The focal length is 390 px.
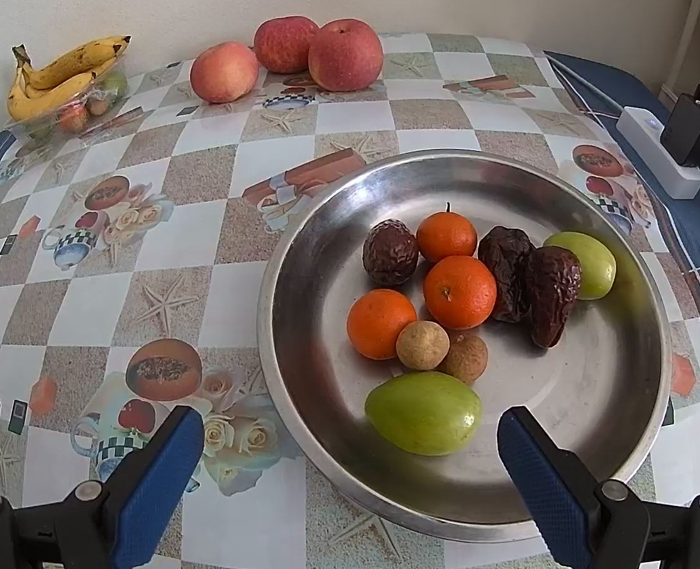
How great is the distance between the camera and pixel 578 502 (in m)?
0.061

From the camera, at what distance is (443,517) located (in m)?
0.132

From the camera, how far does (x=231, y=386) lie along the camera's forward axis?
0.199 m

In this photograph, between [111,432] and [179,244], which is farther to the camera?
[179,244]

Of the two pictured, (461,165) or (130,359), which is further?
(461,165)

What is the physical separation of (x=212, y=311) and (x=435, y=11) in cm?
46.4

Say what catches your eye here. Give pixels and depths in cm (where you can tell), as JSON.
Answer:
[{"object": "charger", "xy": [694, 131]}, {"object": "steel bowl", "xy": [589, 438], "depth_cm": 16.7}]

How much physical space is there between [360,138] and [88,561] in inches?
12.14

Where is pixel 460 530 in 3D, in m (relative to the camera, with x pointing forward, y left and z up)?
(0.127, -0.044, -0.097)

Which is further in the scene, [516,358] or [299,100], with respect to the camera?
[299,100]

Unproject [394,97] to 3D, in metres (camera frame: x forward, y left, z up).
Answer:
(0.341, -0.042, 0.182)

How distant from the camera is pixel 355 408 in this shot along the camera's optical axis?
0.190m

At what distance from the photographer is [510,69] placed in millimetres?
380

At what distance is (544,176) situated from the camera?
0.767 ft

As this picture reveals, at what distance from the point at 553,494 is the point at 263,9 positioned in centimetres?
55.6

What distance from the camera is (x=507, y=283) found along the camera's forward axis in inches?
7.88

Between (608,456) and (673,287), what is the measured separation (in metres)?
0.157

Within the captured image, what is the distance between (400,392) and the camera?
16.7 cm
